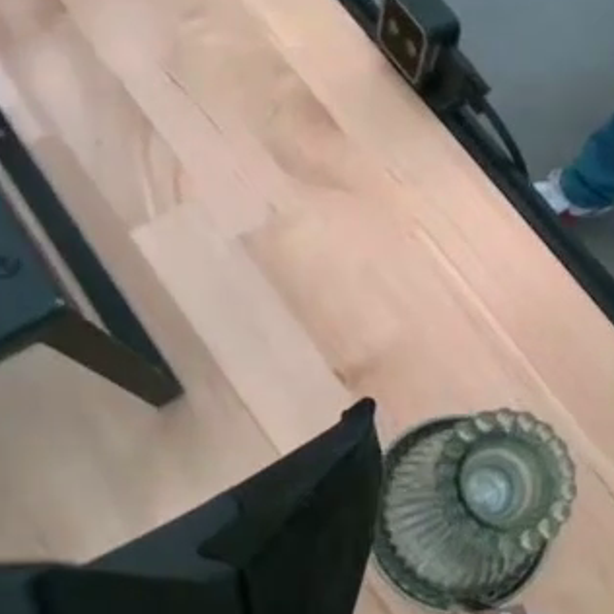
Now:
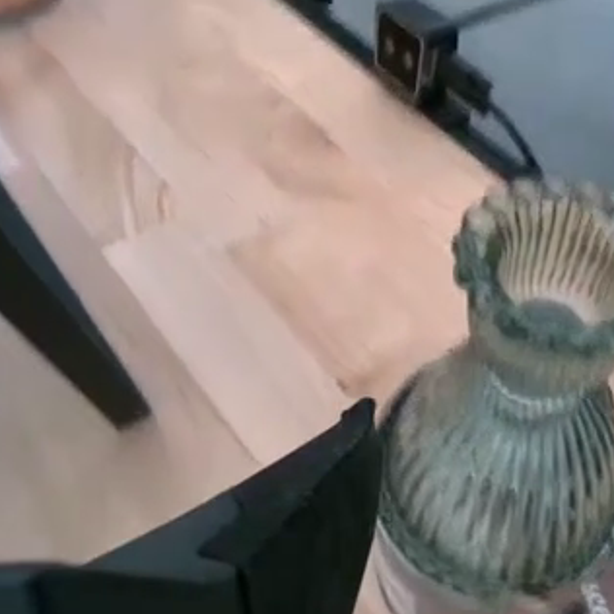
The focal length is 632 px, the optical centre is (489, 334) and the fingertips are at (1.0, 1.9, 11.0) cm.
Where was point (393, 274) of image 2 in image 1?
[387, 273]
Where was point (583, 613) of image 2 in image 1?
out of view
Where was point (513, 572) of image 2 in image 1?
[459, 591]
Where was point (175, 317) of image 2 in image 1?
[199, 305]
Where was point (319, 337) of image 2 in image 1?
[322, 329]
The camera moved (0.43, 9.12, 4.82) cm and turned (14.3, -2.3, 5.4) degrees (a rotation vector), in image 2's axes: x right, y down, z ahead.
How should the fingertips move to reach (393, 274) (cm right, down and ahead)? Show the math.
In image 1: (387, 273)
Lens distortion: small
Corrected for the turn = (387, 273) rotated by (-14.3, 2.3, -5.4) degrees = (414, 440)
Parallax in y = 440 − 274 = 166 px
Pixels from centre = 440 − 334 = 106 px
Depth = (focal length × move down − pixels from centre × move ahead) / parallax = (632 × 9.12 − 106 × 4.82) / 166 = (5763.84 − 510.92) / 166 = 5252.92 / 166 = 31.6 cm
Right of the camera = (x − centre x) × depth / focal length = (393 − 489) × 31.6 / 632 = -4.8 cm
Down from the camera = (y − centre y) × depth / focal length = (274 − 334) × 31.6 / 632 = -3.0 cm
Offset = (right, down, depth) − fingertips = (-4.8, -3.0, 31.6) − (1.0, 1.9, 11.0) = (-5.8, -4.9, 20.6) cm
Between the fingers? no
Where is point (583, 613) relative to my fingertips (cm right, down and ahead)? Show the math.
In image 1: out of view, so can't triangulate
Estimated depth ≈ 13.9 cm
Right of the camera = (x − centre x) × depth / focal length = (583 − 489) × 13.9 / 632 = 2.1 cm
Down from the camera = (y − centre y) × depth / focal length = (613 − 334) × 13.9 / 632 = 6.1 cm
Offset = (right, down, depth) − fingertips = (2.1, 6.1, 13.9) − (1.0, 1.9, 11.0) = (1.1, 4.2, 2.9) cm
Between the fingers? no
